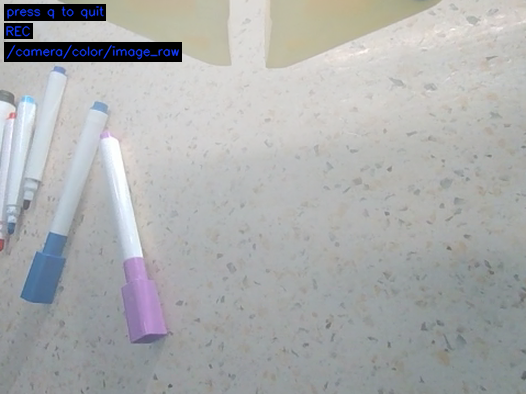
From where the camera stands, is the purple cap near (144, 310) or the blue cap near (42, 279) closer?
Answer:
The purple cap
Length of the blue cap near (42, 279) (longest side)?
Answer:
0.035 m
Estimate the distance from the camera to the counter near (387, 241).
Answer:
0.141 m
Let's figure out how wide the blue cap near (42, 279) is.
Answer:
0.014 m
